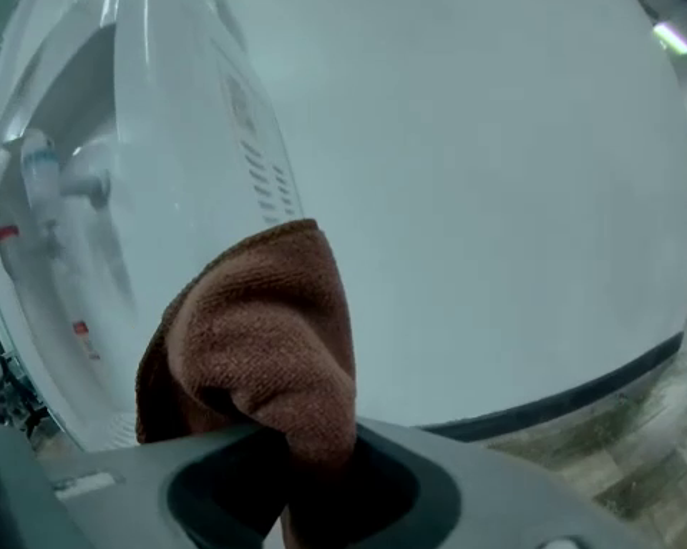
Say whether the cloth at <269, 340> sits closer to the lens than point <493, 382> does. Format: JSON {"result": true}
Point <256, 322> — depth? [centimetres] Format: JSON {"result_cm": 7.3}
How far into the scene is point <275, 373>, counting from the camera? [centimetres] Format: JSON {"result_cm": 6.9}
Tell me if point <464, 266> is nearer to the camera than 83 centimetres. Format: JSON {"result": true}
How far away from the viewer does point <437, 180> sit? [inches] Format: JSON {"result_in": 13.3}
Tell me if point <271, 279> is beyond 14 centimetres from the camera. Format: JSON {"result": false}
